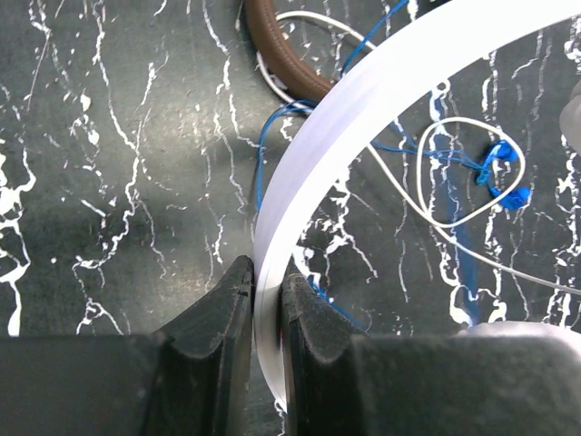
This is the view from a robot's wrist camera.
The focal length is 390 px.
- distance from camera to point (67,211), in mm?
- 241 mm.
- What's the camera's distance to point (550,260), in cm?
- 39.1 cm.
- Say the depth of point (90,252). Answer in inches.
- 9.8 in.
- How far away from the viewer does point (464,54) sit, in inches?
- 3.5 in.
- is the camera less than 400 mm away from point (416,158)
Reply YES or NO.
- YES.
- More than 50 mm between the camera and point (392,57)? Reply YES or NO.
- YES.
